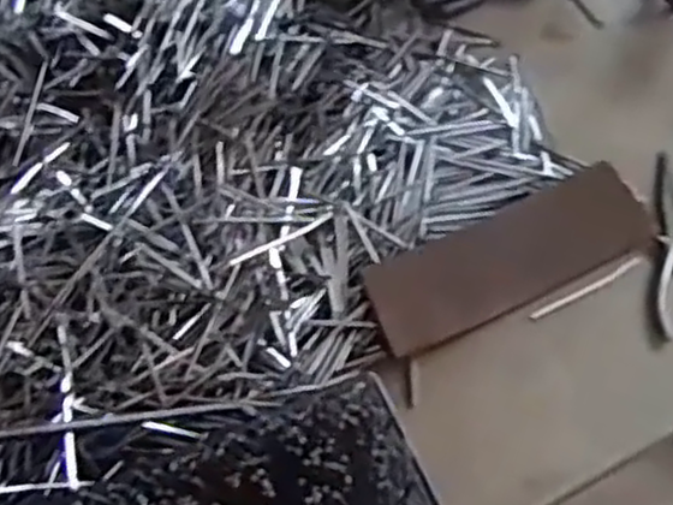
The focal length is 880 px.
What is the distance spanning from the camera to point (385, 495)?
21.69 inches

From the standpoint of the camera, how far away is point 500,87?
2.742ft

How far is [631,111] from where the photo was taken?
810 mm

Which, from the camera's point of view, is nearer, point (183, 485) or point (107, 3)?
point (183, 485)

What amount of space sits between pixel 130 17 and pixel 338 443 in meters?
0.456

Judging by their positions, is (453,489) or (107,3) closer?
(453,489)

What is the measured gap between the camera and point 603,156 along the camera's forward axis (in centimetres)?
78.6

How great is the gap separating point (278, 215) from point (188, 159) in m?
0.089

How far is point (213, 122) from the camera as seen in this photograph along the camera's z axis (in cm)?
76.0

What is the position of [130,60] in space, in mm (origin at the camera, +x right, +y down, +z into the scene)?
(-182, -169, 780)

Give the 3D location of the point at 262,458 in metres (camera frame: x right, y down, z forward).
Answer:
(-0.046, 0.129, 0.550)

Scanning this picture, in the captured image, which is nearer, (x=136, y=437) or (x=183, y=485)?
(x=183, y=485)

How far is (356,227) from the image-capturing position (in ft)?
2.423

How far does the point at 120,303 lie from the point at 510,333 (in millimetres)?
307

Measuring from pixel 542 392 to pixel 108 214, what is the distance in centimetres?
37.0

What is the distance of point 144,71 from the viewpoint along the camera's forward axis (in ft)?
2.531

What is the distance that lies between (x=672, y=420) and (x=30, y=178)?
21.57 inches

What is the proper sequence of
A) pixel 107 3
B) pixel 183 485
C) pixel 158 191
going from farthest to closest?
pixel 107 3, pixel 158 191, pixel 183 485

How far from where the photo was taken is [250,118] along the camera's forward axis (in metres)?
0.771

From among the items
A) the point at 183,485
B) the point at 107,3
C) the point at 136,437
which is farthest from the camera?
the point at 107,3

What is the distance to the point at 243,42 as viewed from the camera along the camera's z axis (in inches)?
31.16

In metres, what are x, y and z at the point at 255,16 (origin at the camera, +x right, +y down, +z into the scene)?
(-0.074, -0.216, 0.808)

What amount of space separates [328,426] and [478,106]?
38.8cm
